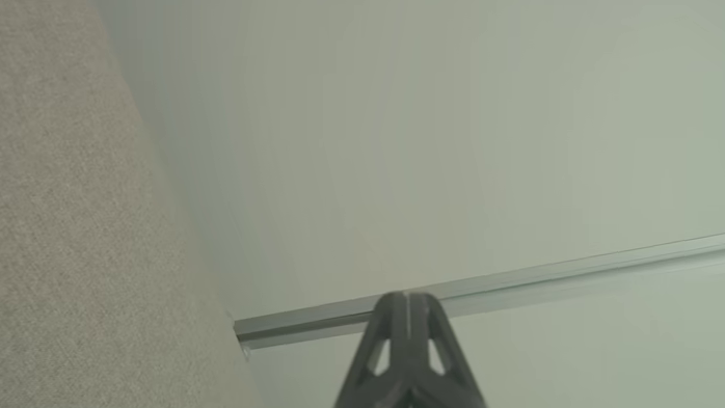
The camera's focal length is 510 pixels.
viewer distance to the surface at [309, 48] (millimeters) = 650
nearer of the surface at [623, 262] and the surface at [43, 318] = surface at [43, 318]
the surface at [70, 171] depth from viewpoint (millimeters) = 291
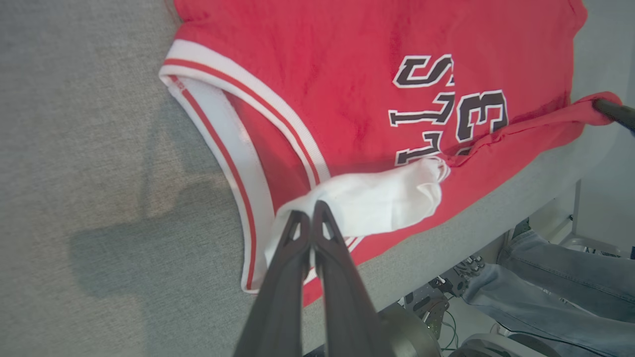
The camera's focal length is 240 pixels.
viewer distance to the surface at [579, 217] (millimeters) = 1104
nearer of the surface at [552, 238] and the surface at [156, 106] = surface at [156, 106]
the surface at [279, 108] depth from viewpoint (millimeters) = 136
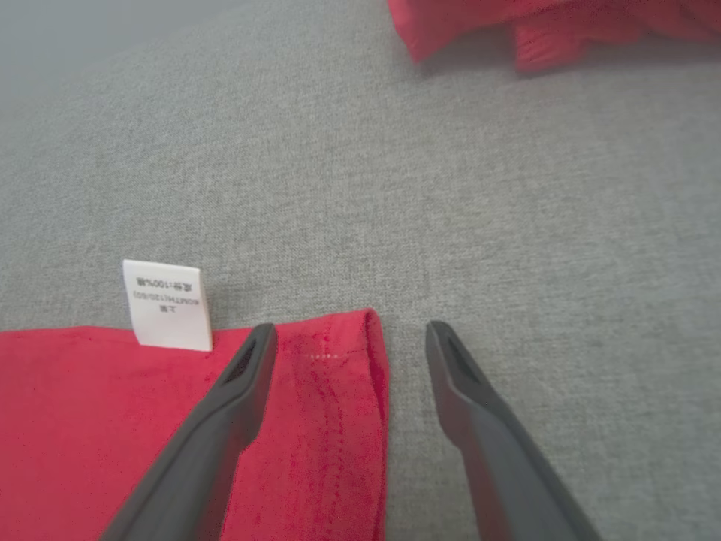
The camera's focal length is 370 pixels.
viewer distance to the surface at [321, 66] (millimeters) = 180
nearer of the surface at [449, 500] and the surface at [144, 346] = surface at [449, 500]
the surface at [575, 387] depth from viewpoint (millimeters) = 96
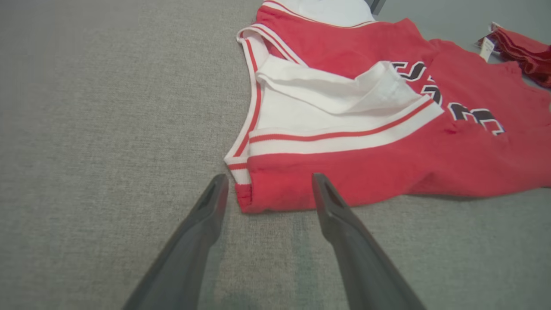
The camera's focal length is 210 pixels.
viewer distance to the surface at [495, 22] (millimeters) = 615
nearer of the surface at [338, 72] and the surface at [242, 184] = surface at [242, 184]
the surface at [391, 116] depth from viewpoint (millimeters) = 151
